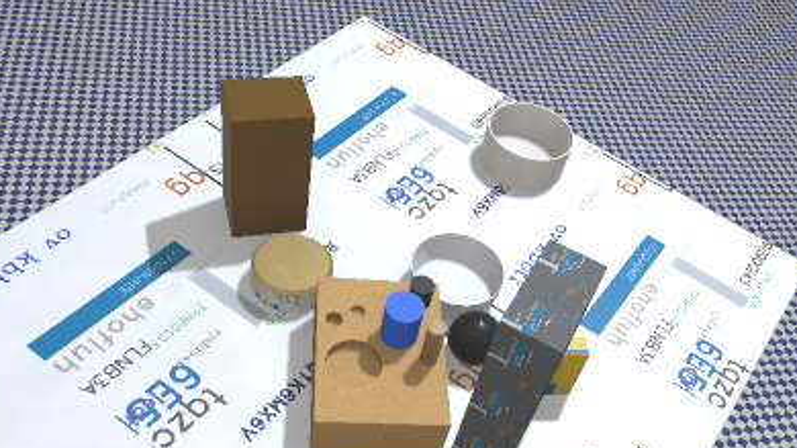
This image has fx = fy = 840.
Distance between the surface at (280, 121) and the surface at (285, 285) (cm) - 16.2 cm
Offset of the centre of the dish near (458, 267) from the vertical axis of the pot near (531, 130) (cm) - 24.8 cm
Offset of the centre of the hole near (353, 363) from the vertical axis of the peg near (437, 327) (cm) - 7.0 cm
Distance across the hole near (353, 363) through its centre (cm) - 5.3 cm
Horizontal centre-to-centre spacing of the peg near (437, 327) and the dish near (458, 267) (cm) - 14.7 cm
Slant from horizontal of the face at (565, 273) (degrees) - 0°
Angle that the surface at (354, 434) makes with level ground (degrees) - 90°
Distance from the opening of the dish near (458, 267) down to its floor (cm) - 3.3 cm
